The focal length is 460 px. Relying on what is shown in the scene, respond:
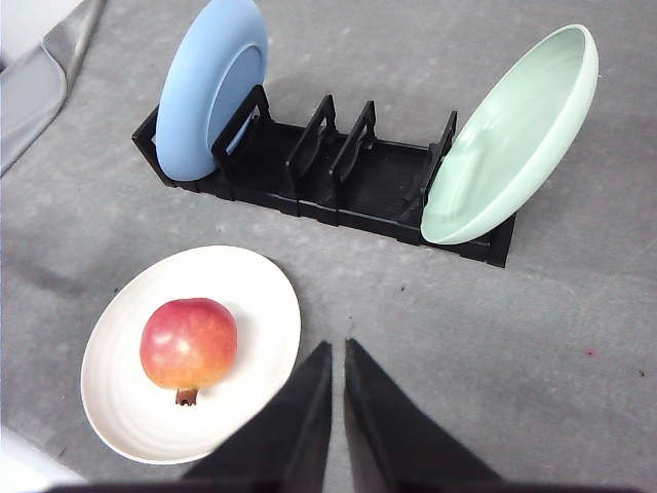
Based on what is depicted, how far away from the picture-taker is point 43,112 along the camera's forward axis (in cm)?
69.7

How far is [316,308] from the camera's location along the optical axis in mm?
439

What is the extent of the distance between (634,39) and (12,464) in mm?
805

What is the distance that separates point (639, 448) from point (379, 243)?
265 mm

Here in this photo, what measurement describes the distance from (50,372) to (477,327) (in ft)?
1.322

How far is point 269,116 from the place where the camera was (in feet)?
1.851

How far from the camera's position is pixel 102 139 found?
2.110 feet

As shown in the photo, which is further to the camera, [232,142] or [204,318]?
[232,142]

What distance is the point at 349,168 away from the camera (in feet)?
1.612

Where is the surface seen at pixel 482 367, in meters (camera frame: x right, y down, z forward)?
(0.119, 0.100, 0.383)

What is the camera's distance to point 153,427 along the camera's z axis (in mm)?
391

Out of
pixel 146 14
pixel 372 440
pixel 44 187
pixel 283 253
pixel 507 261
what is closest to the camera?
pixel 372 440

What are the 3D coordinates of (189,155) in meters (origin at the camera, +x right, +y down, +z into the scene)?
(-0.144, -0.087, 0.451)

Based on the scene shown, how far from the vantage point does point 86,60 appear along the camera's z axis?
77.1cm

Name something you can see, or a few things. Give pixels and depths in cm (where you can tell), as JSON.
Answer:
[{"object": "white plate", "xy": [257, 292], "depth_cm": 45.2}, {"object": "rack", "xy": [330, 169]}, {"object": "pomegranate", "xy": [189, 342], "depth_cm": 35.6}]

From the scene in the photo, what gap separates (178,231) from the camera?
1.719 ft

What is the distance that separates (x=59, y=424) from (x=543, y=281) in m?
0.451

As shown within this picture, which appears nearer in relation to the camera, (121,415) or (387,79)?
(121,415)
